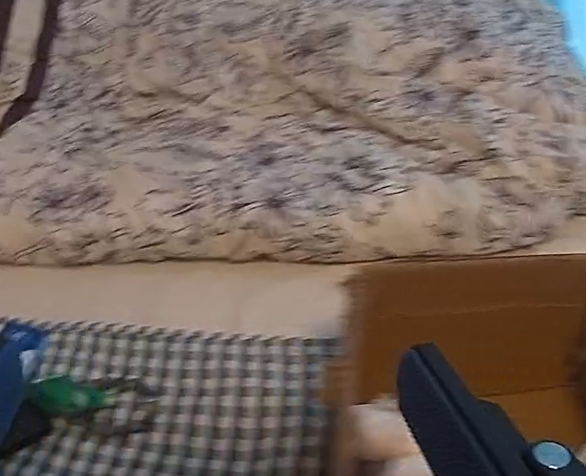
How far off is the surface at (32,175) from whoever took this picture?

0.633 metres or so.

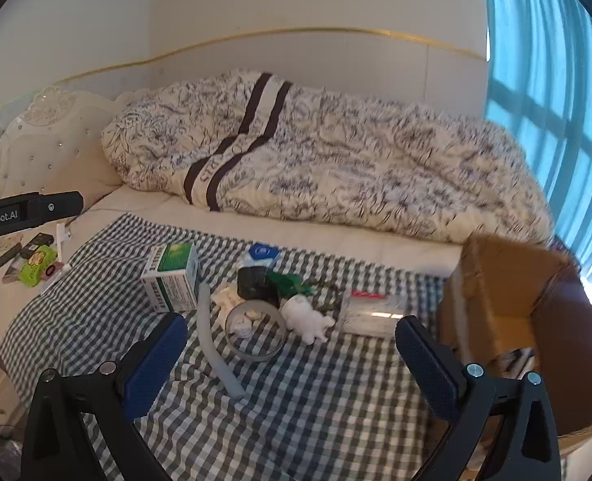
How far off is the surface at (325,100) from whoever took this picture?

0.880 metres or so.

